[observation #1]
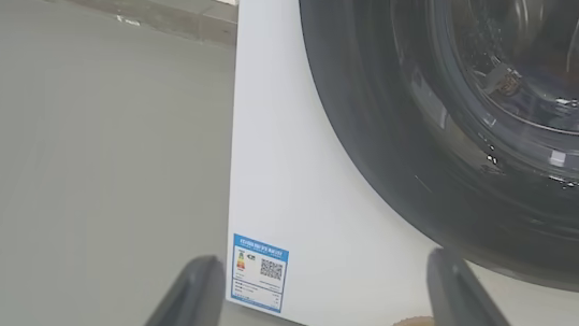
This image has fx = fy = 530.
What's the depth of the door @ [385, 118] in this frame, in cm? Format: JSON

{"answer_cm": 41.6}

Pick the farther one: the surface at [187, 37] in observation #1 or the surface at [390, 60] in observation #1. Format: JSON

{"answer": "surface at [187, 37] in observation #1"}

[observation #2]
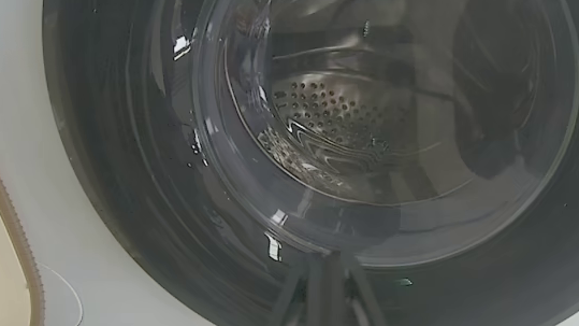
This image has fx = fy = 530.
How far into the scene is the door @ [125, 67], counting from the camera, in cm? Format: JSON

{"answer_cm": 37.4}

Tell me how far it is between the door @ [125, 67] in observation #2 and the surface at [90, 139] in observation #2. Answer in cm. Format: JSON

{"answer_cm": 6.1}

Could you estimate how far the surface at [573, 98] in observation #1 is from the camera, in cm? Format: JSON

{"answer_cm": 40.6}

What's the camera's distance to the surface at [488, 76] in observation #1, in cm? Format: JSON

{"answer_cm": 41.9}

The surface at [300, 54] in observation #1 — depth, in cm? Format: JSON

{"answer_cm": 43.7}

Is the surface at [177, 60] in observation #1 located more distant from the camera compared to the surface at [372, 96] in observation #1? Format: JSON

{"answer": true}

